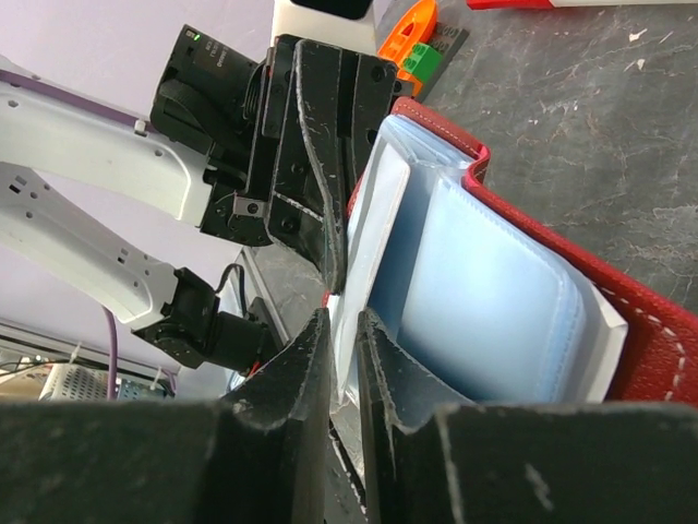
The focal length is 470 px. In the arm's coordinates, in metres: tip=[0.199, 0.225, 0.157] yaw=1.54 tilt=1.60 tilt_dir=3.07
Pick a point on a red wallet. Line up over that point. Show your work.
Red wallet: at (676, 357)
Where the gripper would land: (603, 429)
Error right in the image ≈ 0.075 m
Error up in the image ≈ -0.045 m, ignoring height (the point only appears above the landing spot because of the viewpoint)
Image right, in the arm's axes = (cos(yaw), sin(yaw)) = (cos(1.54), sin(1.54)) = (0.031, 1.000)
Image up, in the arm's axes = (-sin(yaw), cos(yaw)) = (-1.000, 0.031)
Move = error right × image right + error up × image up = 0.075 × (0.031, 1.000) + (-0.045) × (-1.000, 0.031) = (0.047, 0.074) m
Target = tip + move = (0.199, 0.225) + (0.047, 0.074) = (0.246, 0.299) m
Length of the move = √(0.047² + 0.074²) = 0.088 m
Lined up already (within 0.02 m)? 0.088 ≥ 0.02, so no
